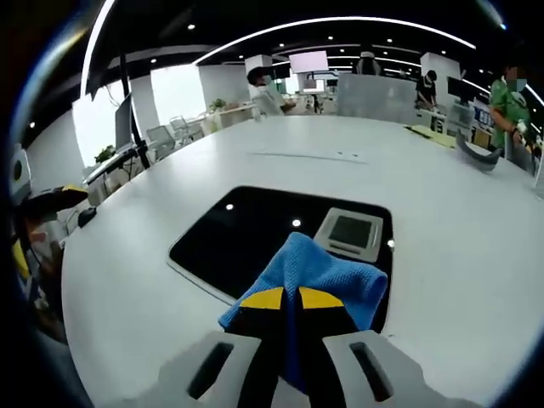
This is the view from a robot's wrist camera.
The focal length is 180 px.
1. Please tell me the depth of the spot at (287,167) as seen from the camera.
0.327 metres.
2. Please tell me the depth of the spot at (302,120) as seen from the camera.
0.760 metres.
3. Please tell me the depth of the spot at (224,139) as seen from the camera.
0.619 metres.
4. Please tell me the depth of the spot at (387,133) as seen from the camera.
0.495 metres.
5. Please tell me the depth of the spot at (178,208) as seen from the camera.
0.261 metres.
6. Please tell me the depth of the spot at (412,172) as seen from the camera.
0.264 metres.
